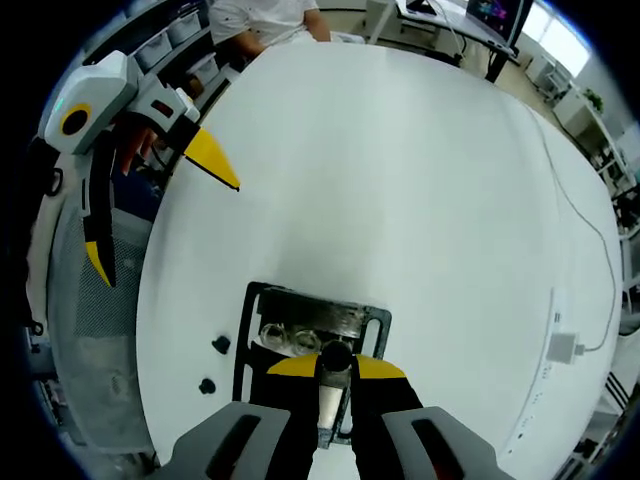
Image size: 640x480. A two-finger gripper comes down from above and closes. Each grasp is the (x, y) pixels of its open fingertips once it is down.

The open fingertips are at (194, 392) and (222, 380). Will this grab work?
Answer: Yes

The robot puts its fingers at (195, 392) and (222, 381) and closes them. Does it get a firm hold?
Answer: Yes

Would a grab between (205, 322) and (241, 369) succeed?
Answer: Yes

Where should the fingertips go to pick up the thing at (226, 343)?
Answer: [[200, 334], [248, 352]]

